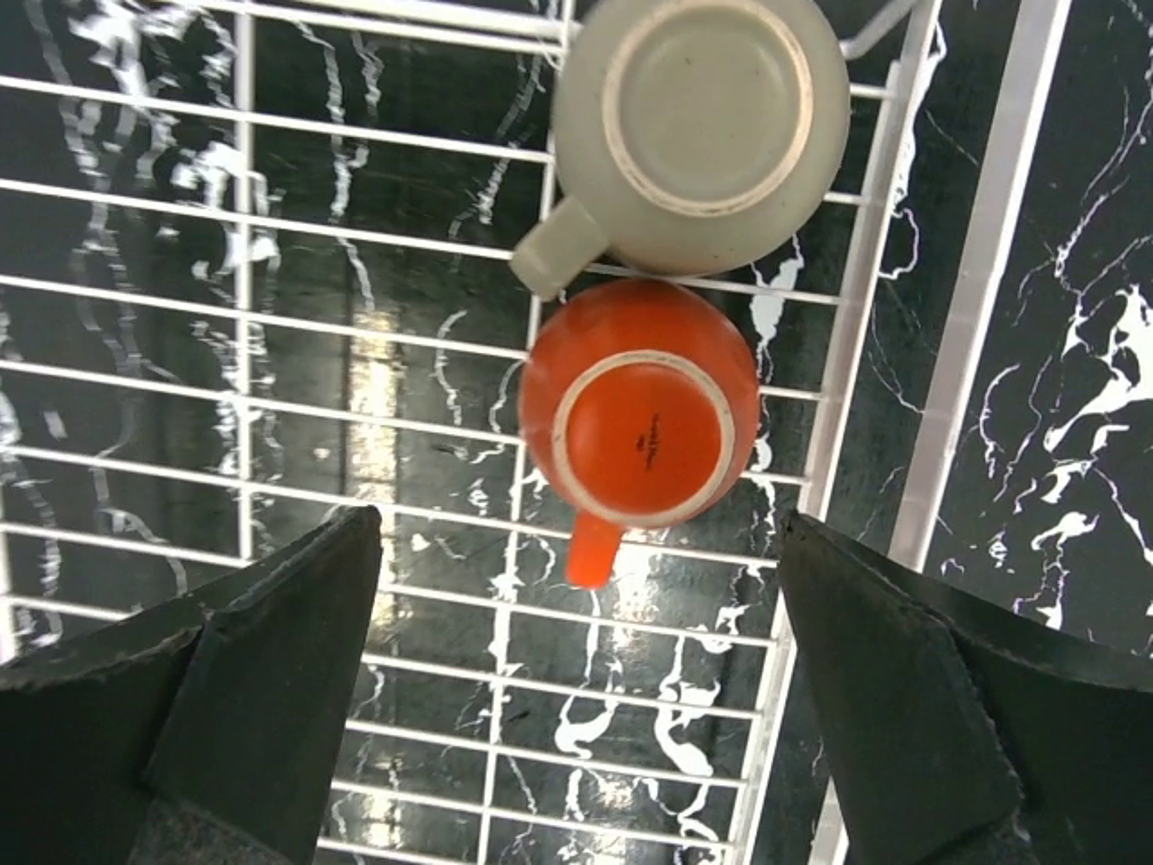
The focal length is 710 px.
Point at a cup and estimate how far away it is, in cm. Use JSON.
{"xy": [638, 406], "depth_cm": 14.7}
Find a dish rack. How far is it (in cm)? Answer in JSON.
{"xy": [543, 35], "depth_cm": 22.0}
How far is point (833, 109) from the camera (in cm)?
13.5
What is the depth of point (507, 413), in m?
0.252
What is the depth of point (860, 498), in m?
0.253
